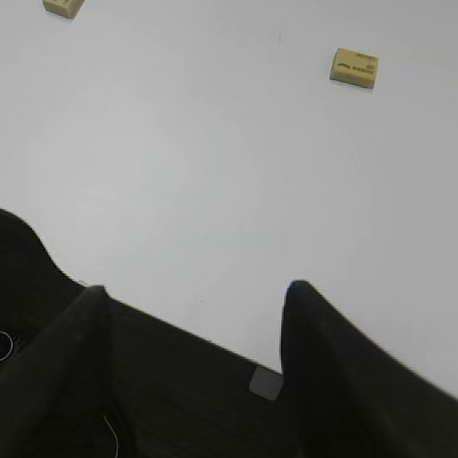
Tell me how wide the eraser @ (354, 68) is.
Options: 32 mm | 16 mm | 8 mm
32 mm
